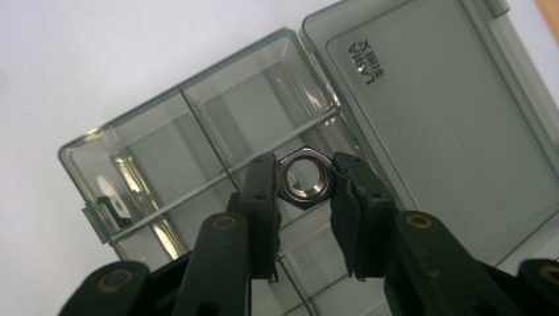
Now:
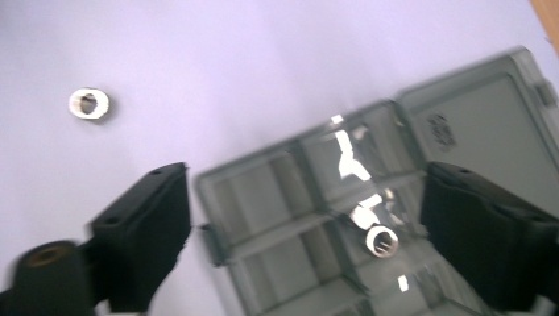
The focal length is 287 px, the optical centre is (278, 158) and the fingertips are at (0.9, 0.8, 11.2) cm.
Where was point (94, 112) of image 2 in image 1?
out of view
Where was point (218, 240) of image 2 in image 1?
[98, 215]
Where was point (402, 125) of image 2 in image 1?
[312, 59]
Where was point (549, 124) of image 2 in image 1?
[500, 41]
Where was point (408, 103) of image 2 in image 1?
[315, 32]
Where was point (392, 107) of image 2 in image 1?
[294, 38]
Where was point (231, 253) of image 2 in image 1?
[116, 229]
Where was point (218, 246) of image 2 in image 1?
[100, 222]
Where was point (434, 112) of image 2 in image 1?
[355, 38]
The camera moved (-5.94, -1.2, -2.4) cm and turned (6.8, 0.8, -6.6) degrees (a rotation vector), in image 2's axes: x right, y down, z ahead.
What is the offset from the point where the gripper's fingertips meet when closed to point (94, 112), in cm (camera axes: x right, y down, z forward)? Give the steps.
Same point in image 1: out of view, so can't triangulate
Depth ≈ 18.5 cm
Right of the camera = (x - centre x) × depth / focal length = (94 - 278) × 18.5 / 287 = -11.9 cm
Down from the camera = (y - centre y) × depth / focal length = (112 - 158) × 18.5 / 287 = -3.0 cm
Offset = (right, down, depth) - fingertips = (-11.9, -3.0, 18.5) - (0.9, 0.8, 11.2) = (-12.8, -3.8, 7.3) cm
If I closed now, would that point be between the fingertips? no
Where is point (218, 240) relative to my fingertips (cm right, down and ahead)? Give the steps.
Same point in image 1: (98, 215)
Lens distortion: small
With the camera's turn undone = (98, 215) rotated by (-6.8, -0.8, 6.6) degrees = (80, 230)
Parallax in x = 80 - 218 = -138 px
Pixels from centre = 80 - 278 = -198 px
Depth = (focal length × move right - pixels from centre × move ahead) / parallax = (287 × (-5.94) - (-198) × (-2.4)) / (-138) = (-1704.78 - 475.2) / (-138) = -2179.98 / (-138) = 15.8 cm
Right of the camera = (x - centre x) × depth / focal length = (218 - 278) × 15.8 / 287 = -3.3 cm
Down from the camera = (y - centre y) × depth / focal length = (240 - 158) × 15.8 / 287 = 4.5 cm
Offset = (right, down, depth) - fingertips = (-3.3, 4.5, 15.8) - (0.9, 0.8, 11.2) = (-4.2, 3.7, 4.6) cm
If I closed now, would that point be between the fingertips? no
